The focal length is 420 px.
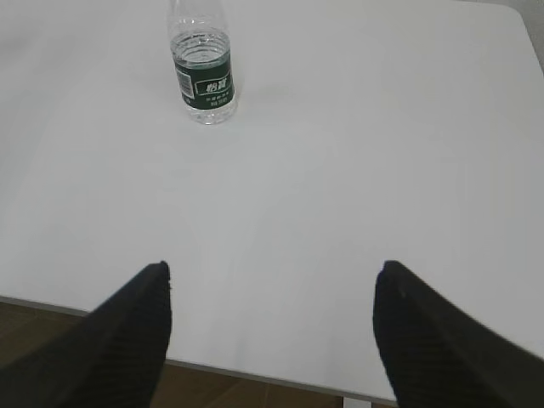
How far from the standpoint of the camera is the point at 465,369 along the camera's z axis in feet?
0.225

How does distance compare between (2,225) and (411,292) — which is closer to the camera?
(411,292)

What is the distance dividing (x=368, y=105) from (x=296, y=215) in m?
0.183

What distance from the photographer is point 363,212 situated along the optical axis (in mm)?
406

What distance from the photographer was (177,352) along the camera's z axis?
1.058 ft

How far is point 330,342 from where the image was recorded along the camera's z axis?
329mm

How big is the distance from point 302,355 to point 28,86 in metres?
0.444

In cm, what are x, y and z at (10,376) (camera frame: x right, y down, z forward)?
(-4.3, 3.1, 6.8)

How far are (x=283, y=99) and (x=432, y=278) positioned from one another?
0.865ft

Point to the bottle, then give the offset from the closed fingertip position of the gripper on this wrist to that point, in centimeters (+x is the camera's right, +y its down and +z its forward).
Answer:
(202, 64), offset (-6.9, -14.8, 29.1)

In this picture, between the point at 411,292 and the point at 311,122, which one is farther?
the point at 311,122

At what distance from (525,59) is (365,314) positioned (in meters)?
0.435

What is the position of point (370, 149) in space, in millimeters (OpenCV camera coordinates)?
(106, -43, 458)

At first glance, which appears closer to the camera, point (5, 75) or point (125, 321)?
point (125, 321)

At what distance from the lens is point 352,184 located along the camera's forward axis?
428 mm

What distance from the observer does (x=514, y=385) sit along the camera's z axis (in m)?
0.062

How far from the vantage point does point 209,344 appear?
1.071 feet

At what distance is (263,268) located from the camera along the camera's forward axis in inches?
14.48
